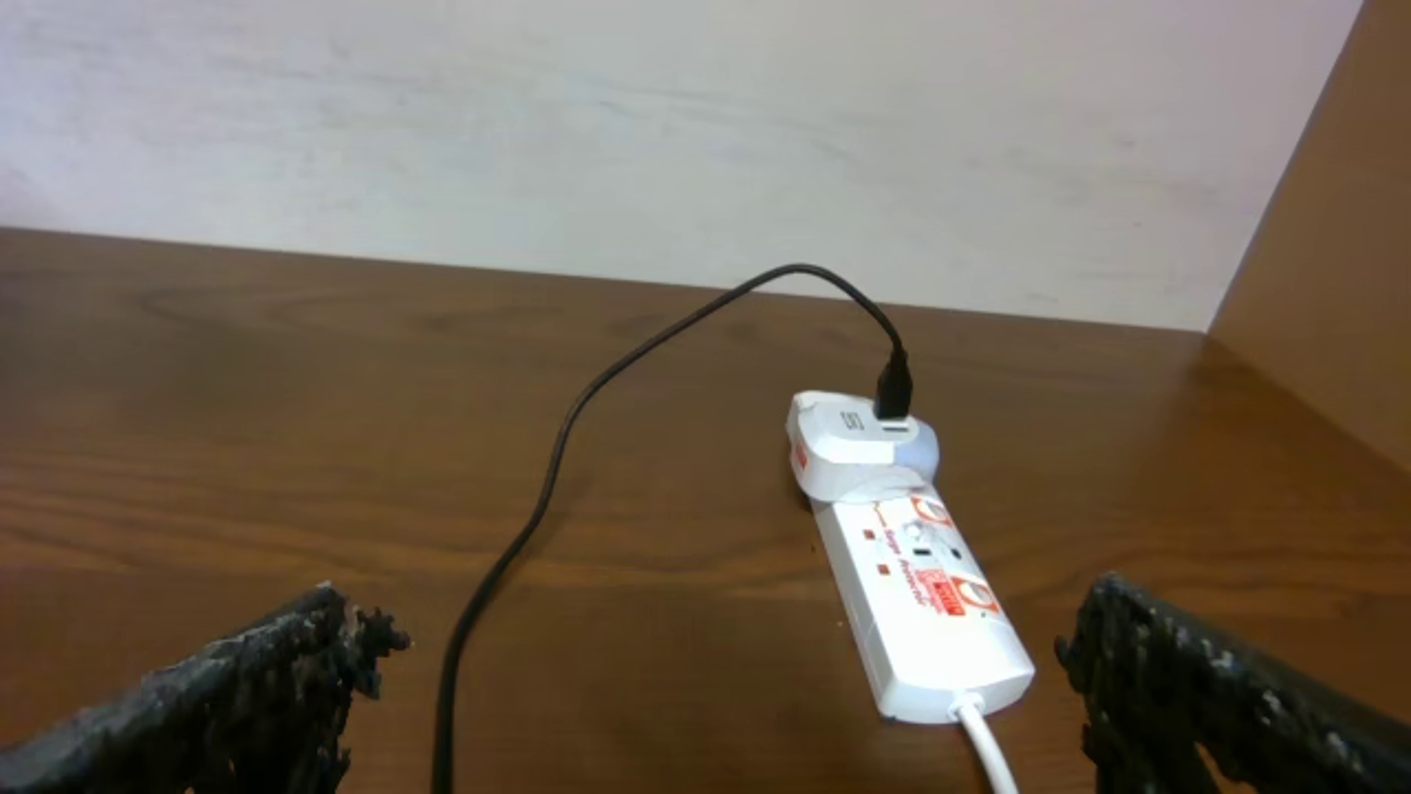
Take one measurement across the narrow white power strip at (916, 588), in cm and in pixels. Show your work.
Physical size ~ 6.4 cm
Edge pixels: (847, 613), (978, 567)
Apparent size = sqrt((978 - 847)**2 + (613 - 567)**2) = 139 px
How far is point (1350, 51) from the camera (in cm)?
55.7
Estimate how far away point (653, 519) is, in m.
0.36
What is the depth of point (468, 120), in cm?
54.1
